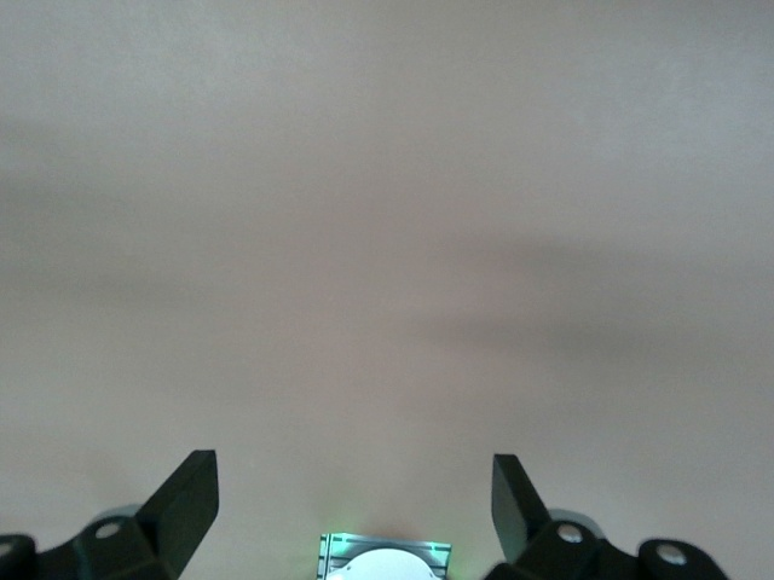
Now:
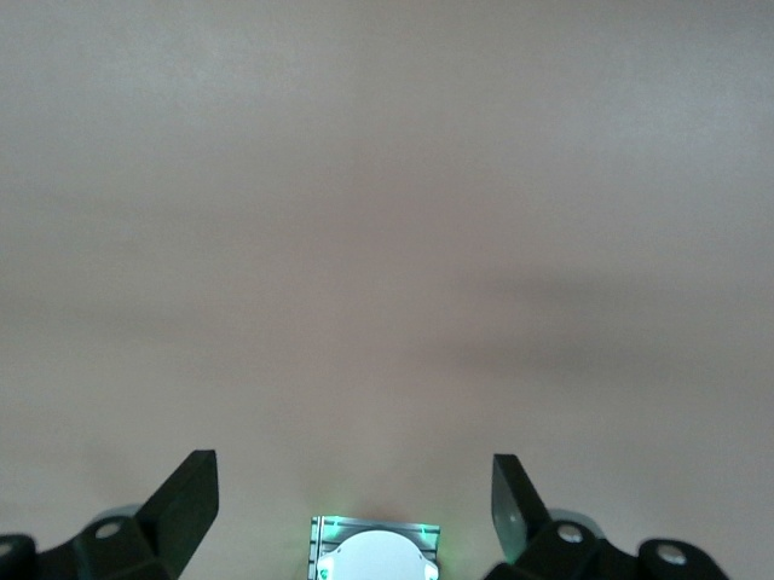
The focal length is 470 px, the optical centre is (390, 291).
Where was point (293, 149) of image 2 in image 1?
[309, 161]
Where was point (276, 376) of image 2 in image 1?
[286, 394]
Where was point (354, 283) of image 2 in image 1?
[371, 302]
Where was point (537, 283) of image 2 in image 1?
[562, 305]
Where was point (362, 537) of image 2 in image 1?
[372, 554]
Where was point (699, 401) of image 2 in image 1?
[722, 426]
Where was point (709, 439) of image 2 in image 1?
[729, 463]
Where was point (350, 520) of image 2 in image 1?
[359, 537]
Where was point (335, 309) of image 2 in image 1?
[350, 328]
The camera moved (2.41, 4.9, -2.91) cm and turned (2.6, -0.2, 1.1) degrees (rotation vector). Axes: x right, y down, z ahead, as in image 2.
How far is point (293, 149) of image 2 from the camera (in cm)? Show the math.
Same point in image 1: (309, 161)
Lens distortion: small
With the camera's turn undone = (309, 161) rotated by (-2.6, 0.2, -1.1) degrees = (309, 185)
Parallax in y = 185 - 149 = 36 px
Pixels from centre = 185 - 291 = -106 px
Depth = (focal length * move down - pixels from centre * move ahead) / parallax = (470 * 4.9 - (-106) * (-2.91)) / 36 = (2303 - 308.46) / 36 = 1994.54 / 36 = 55.4 cm
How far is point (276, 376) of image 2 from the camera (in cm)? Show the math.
Same point in image 1: (286, 394)
Lens distortion: small
With the camera's turn undone = (286, 394) rotated by (-2.6, 0.2, -1.1) degrees = (289, 418)
Parallax in y = 418 - 376 = 42 px
Pixels from centre = 418 - 291 = 127 px
Depth = (focal length * move down - pixels from centre * move ahead) / parallax = (470 * 4.9 - 127 * (-2.91)) / 42 = (2303 - (-369.57)) / 42 = 2672.57 / 42 = 63.6 cm
